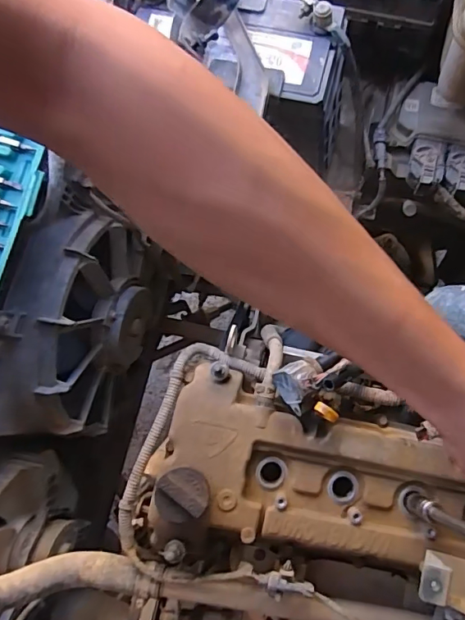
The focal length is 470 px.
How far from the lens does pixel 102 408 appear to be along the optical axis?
75.5 centimetres

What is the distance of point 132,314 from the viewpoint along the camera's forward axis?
736mm

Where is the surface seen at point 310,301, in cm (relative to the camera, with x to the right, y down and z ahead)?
(4.0, -0.4, 22.0)

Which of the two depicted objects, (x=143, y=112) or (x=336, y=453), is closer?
(x=143, y=112)

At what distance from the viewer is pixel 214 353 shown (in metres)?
0.598

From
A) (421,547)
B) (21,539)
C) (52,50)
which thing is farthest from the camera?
(21,539)

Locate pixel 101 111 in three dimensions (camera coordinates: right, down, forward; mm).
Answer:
(-52, -84, 213)

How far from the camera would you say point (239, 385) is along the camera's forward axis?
54.6 centimetres

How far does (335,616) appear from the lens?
508 millimetres

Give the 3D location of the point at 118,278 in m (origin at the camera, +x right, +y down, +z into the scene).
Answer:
(-0.154, -0.044, 0.722)

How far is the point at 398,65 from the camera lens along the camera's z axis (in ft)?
2.043

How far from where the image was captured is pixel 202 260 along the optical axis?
243 millimetres

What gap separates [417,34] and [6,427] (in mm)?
700

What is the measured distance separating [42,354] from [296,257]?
46.6 cm

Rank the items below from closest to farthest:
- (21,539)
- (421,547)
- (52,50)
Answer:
1. (52,50)
2. (421,547)
3. (21,539)

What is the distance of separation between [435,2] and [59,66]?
510 mm

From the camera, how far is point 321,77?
485 millimetres

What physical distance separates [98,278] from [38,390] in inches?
6.18

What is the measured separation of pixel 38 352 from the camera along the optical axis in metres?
0.598

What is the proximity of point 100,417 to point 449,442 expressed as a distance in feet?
2.028

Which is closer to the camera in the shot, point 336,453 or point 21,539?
point 336,453

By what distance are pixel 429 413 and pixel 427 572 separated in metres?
0.282

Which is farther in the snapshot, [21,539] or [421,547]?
[21,539]
